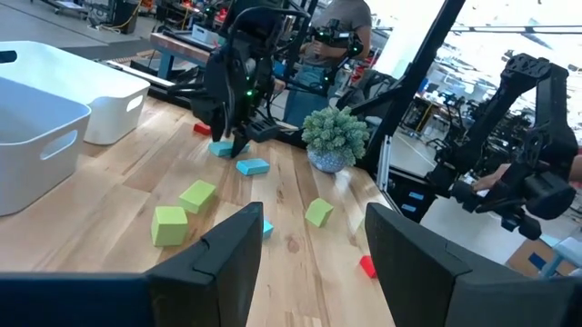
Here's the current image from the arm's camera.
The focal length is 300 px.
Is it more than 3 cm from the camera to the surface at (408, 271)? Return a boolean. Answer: True
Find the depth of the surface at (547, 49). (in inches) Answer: 143.5 in.
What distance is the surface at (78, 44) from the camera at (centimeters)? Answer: 358.3 cm.
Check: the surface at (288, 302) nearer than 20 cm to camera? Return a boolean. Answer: False
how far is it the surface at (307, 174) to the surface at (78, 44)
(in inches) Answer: 167.2 in.
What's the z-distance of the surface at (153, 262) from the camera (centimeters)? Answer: 29.3 cm.
